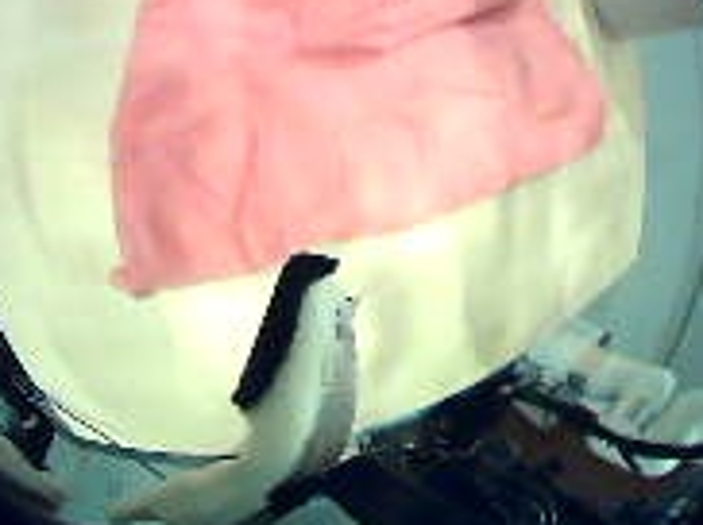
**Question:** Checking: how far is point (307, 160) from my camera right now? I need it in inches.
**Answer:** 9.1 inches

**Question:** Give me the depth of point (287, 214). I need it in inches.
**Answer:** 9.4 inches

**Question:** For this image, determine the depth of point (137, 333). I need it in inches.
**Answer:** 12.1 inches

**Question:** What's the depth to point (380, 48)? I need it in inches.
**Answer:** 8.4 inches

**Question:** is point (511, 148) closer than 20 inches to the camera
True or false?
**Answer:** true

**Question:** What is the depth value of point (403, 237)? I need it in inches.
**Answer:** 13.2 inches

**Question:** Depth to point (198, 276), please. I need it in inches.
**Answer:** 8.8 inches

